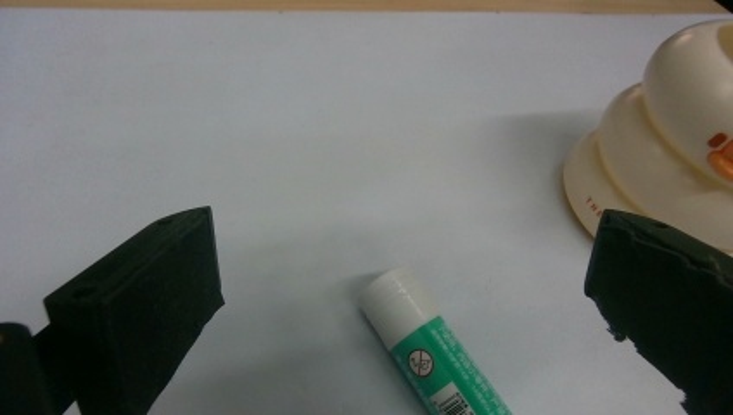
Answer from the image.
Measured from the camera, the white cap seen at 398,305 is 15.0 centimetres away.
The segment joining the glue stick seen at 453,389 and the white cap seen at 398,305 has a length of 3.6 centimetres.
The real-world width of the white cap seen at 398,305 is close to 2.6 centimetres.
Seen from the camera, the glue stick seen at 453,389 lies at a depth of 13.4 centimetres.
